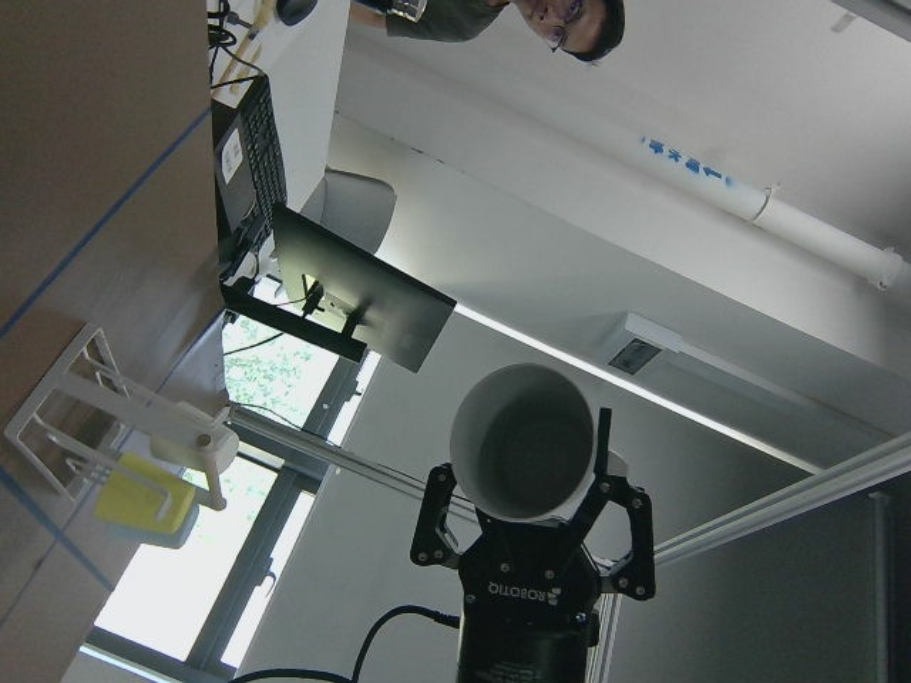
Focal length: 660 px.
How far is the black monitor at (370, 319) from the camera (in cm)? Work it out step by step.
Real span ≈ 31.2 cm
Opposite edges: (280, 269), (428, 351)
Span in the image = sqrt((428 - 280)^2 + (351 - 269)^2) = 169 px
Depth = focal length * real span / span in the image = 660 * 31.2 / 169 = 121.8 cm
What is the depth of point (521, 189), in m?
2.393
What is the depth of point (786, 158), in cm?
266.7
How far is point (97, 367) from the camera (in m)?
0.697
